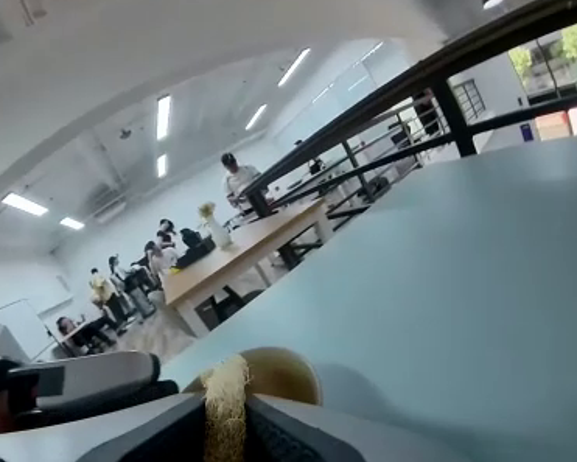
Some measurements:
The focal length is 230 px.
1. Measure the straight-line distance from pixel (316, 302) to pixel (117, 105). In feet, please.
That's roughly 7.2 ft.
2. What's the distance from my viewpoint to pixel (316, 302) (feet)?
0.9 ft, roughly.
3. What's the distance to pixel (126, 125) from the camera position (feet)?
Roughly 11.2 ft from the viewpoint.
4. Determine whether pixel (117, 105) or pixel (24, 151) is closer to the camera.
It's pixel (24, 151).
